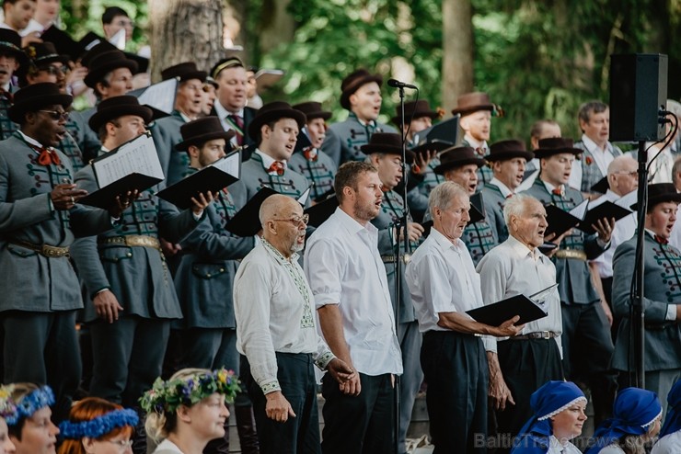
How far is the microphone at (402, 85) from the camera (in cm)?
1240.2
